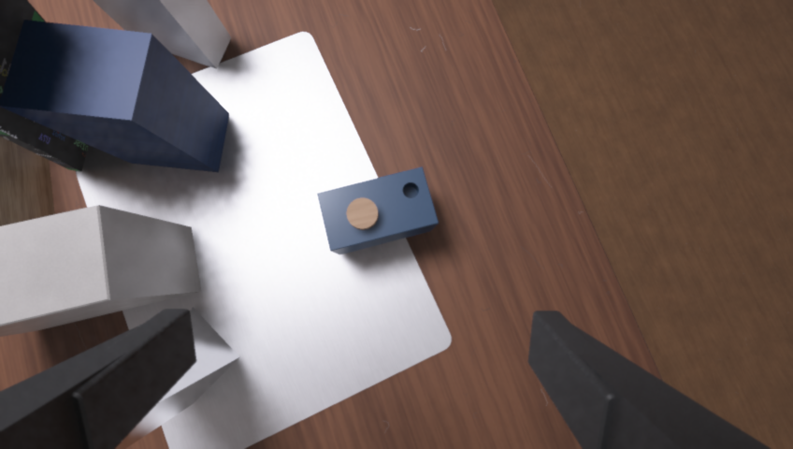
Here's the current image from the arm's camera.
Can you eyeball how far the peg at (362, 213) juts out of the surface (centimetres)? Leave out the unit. 0.7
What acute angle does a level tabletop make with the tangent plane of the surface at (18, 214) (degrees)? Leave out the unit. 90
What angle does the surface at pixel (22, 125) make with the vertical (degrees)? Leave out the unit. 22
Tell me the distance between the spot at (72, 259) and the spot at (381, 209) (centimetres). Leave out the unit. 17.1
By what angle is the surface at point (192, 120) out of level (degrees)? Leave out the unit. 90
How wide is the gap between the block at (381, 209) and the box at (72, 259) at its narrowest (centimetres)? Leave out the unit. 10.9
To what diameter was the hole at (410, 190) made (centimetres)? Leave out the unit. 1.1
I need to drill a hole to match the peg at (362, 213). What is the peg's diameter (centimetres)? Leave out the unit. 2.1
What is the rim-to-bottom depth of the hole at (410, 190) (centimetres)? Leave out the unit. 1.1
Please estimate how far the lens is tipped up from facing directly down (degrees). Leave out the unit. 9
